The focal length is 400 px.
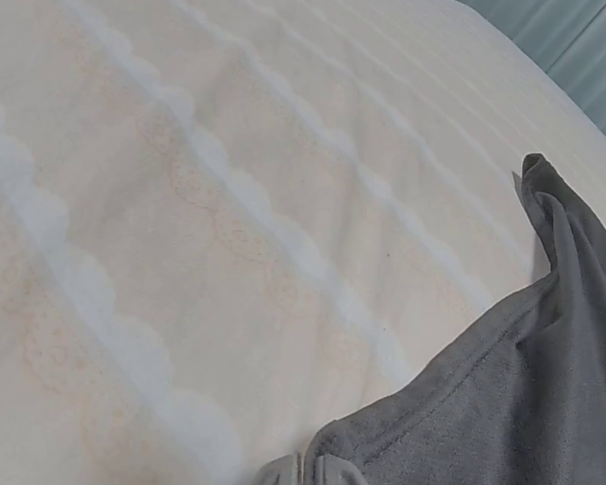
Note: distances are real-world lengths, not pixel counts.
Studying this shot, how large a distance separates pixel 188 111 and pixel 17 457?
153 millimetres

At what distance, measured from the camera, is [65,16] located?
0.593 feet

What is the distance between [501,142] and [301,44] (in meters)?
0.22

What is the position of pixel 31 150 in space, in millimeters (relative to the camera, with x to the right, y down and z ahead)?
(-100, -35, 128)

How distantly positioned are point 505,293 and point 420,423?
0.375 feet

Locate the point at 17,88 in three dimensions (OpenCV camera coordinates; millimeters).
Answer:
(-120, -66, 140)

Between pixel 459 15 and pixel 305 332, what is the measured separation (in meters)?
0.99

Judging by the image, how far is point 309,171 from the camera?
0.629 ft

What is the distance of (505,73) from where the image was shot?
2.086 feet

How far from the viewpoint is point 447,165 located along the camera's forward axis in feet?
0.88

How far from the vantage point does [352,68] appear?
0.29 m

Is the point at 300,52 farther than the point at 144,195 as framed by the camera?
Yes

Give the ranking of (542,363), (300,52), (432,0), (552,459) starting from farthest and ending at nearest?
(432,0) > (300,52) > (542,363) > (552,459)

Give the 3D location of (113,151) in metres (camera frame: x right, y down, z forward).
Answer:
(-0.074, -0.036, 0.144)

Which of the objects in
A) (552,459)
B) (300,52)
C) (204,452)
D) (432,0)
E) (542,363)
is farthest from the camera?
(432,0)

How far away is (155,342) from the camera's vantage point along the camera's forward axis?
113mm

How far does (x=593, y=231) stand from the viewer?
0.30 metres

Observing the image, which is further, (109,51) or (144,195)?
(109,51)

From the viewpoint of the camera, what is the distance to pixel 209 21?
0.24 meters

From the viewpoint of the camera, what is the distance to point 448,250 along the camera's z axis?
208 millimetres

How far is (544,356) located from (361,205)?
116 millimetres

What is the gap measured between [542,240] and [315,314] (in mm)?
221

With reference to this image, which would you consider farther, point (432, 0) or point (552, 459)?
point (432, 0)
